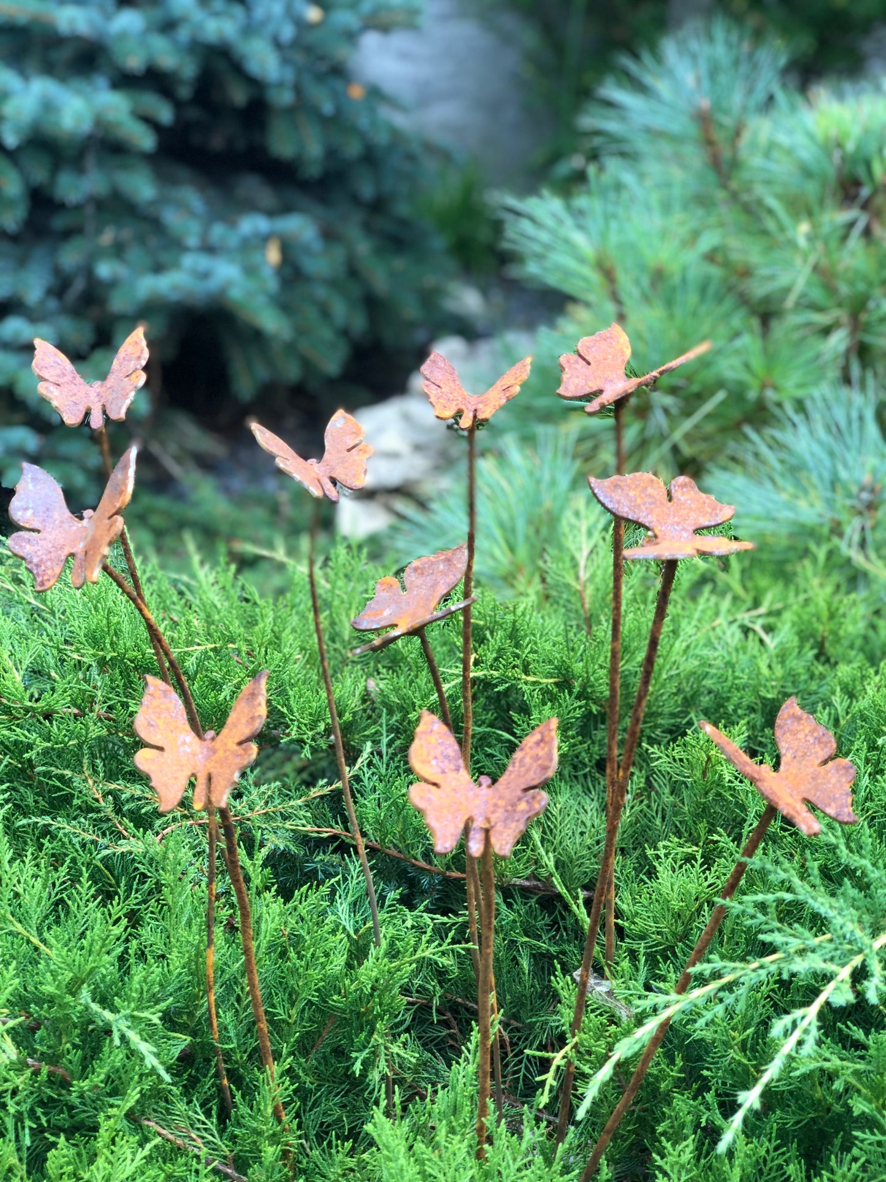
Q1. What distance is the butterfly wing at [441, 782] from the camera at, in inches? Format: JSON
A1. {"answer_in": 27.0}

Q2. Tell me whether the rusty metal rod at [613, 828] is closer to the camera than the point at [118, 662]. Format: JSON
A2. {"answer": true}

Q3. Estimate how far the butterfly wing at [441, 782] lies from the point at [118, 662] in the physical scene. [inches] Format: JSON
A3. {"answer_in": 13.3}

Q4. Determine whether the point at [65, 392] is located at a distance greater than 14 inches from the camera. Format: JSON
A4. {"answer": true}

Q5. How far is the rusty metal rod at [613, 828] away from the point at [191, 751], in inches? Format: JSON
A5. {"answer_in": 7.9}

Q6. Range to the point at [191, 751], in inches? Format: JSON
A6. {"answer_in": 27.7}

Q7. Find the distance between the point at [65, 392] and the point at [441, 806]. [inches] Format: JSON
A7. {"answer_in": 11.7}

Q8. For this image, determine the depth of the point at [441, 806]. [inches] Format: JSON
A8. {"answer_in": 26.7}

